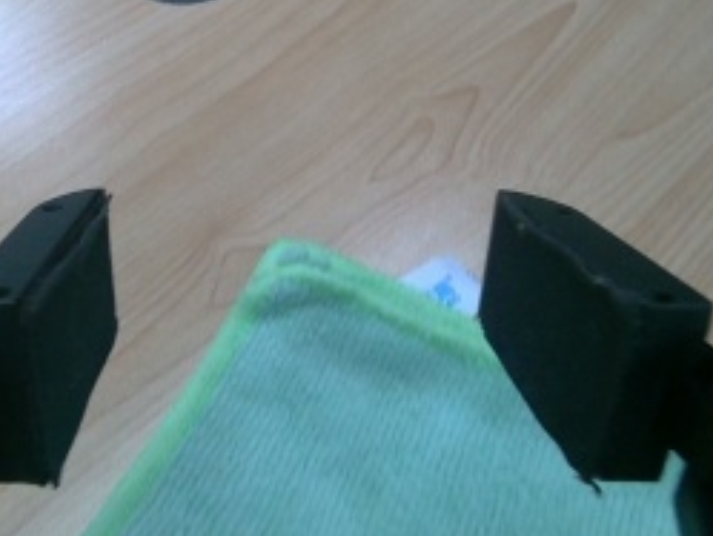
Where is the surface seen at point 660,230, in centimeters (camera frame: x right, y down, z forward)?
(9.3, -1.2, 21.0)

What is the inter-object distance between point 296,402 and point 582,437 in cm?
9.0

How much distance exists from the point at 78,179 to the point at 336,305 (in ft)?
0.312

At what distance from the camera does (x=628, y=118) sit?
0.769ft

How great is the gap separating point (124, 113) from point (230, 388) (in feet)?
0.361

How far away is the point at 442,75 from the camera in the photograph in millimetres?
236

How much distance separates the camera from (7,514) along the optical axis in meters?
0.141

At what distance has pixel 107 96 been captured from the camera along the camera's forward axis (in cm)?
21.3

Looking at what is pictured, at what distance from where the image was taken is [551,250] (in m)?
0.094

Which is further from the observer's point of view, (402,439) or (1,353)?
(402,439)

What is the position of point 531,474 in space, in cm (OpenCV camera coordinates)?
(4.2, 5.1, 16.5)

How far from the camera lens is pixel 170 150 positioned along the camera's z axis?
0.667 ft

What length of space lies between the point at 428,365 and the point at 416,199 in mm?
57

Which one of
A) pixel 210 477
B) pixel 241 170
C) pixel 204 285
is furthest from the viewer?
pixel 241 170

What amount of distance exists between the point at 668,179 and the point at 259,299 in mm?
143

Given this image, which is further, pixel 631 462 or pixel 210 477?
pixel 210 477

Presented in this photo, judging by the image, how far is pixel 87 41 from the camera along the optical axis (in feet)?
0.742

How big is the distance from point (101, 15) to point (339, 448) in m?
0.192

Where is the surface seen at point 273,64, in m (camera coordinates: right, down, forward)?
(-0.032, -0.077, 0.230)

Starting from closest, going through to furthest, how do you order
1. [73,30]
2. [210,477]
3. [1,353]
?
[1,353] < [210,477] < [73,30]

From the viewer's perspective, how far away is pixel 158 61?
22.5cm

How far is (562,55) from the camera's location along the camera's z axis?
249 mm
